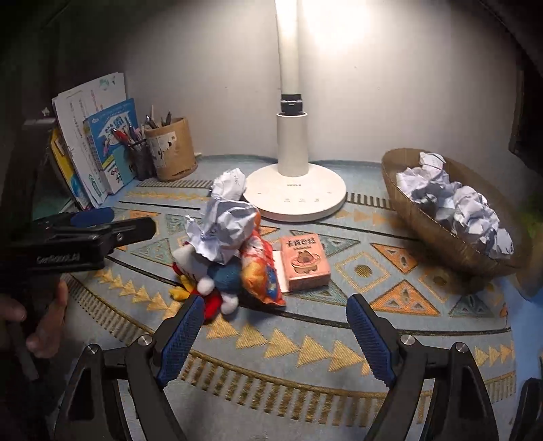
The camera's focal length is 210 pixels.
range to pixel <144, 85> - 32.8 cm
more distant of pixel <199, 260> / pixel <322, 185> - Pixel <322, 185>
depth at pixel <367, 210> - 28.2 cm
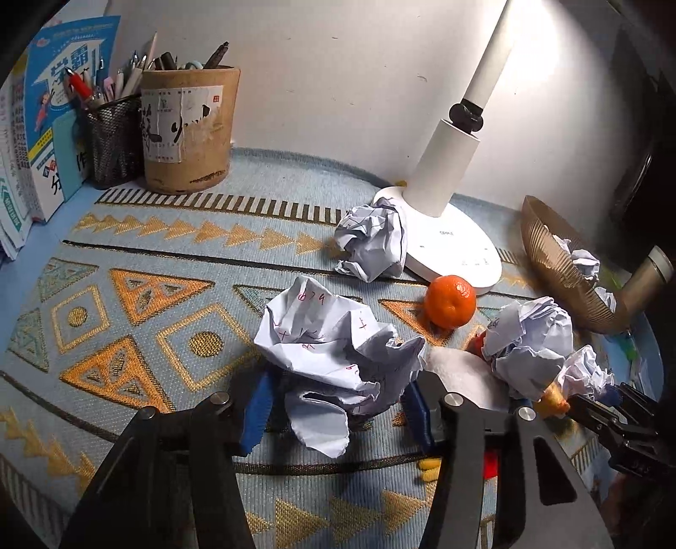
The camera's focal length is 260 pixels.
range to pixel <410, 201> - 26.2 cm
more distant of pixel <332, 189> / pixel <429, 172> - Pixel <332, 189>
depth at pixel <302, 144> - 27.6 cm
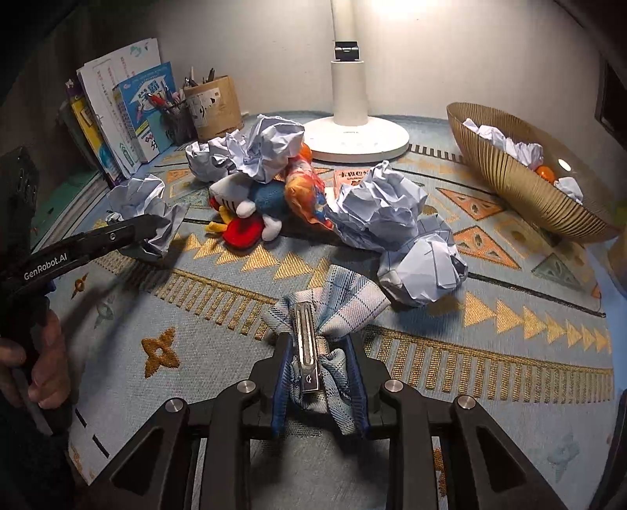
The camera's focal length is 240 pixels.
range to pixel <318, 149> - 25.3 cm
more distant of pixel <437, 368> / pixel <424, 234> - Pixel <424, 234>
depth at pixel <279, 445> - 10.6 cm
